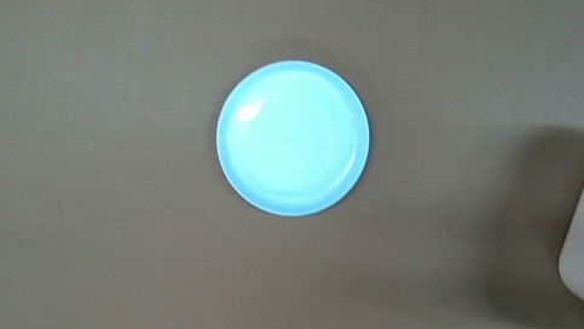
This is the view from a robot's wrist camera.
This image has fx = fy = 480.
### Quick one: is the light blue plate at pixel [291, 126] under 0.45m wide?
Yes.

